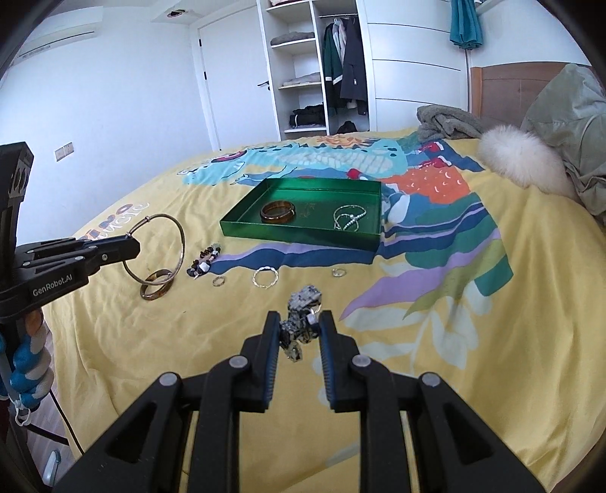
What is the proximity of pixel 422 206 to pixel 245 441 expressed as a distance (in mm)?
481

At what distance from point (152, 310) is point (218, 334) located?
14.5 centimetres

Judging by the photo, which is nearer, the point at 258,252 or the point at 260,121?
the point at 258,252

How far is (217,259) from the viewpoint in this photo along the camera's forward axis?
40.2 cm

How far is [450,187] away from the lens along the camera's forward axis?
41.4cm

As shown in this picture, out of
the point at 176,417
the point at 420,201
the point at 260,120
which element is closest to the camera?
the point at 176,417

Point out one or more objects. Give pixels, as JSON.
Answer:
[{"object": "beaded bracelet", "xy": [301, 319]}, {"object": "silver bangle", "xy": [155, 248]}]

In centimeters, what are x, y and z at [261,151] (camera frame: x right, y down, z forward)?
(-18.1, -49.6, 102.1)

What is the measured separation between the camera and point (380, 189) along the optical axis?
1.608 feet

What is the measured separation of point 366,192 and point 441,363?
421 millimetres

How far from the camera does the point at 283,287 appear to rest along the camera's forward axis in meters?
0.330

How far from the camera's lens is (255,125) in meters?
2.194

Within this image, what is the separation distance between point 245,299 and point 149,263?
10.45 inches

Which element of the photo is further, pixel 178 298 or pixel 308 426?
pixel 178 298

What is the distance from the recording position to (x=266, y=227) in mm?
406

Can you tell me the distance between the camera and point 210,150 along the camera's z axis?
98.24 inches

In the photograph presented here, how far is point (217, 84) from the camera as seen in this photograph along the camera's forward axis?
195.3 centimetres

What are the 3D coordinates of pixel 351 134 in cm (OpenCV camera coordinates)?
(29.1, -68.5, 116.8)
